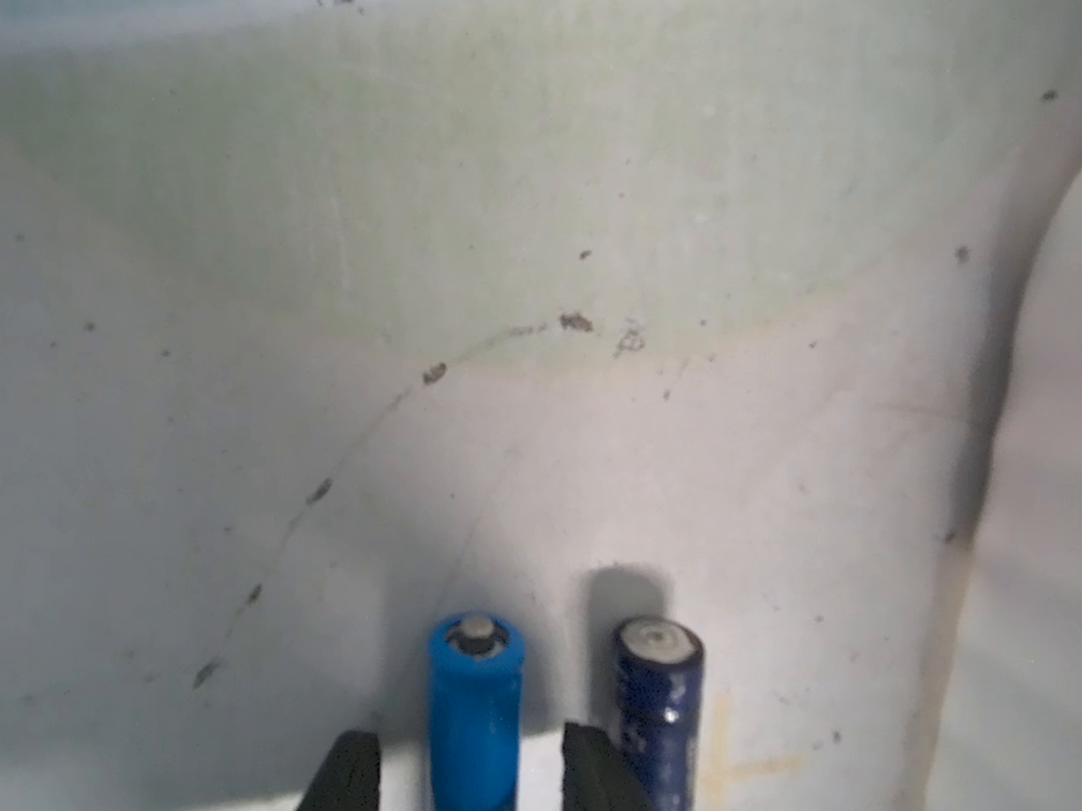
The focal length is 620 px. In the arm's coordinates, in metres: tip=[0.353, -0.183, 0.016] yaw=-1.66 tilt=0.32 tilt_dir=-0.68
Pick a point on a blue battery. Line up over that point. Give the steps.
Blue battery: pixel (474, 648)
Where the gripper would land: (472, 731)
Error right in the picture ≈ 0.000 m
Error up in the picture ≈ 0.016 m
Picture right, in the arm's axes = (cos(yaw), sin(yaw)) = (cos(-1.66), sin(-1.66)) = (-0.089, -0.996)
Picture up, in the arm's axes = (-sin(yaw), cos(yaw)) = (0.996, -0.089)
Move = error right · picture right + error up · picture up = 0.000 · (-0.089, -0.996) + 0.016 · (0.996, -0.089) = (0.016, -0.001) m
Goal = tip + move = (0.353, -0.183) + (0.016, -0.001) = (0.369, -0.184) m
Distance to move = √(0.016² + (-0.001)²) = 0.016 m
Lined up before moving (within 0.02 m)? 0.016 < 0.02, so yes
